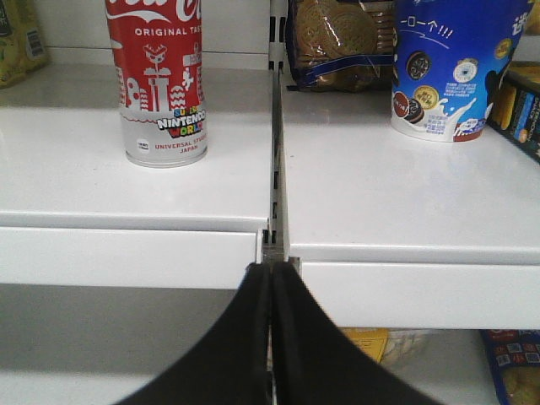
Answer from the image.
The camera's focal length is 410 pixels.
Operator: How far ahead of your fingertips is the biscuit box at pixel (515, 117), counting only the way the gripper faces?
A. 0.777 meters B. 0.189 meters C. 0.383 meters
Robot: B.
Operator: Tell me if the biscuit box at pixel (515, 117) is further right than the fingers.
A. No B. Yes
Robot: B.
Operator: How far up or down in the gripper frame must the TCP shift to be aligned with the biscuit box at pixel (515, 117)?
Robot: 0.012 meters up
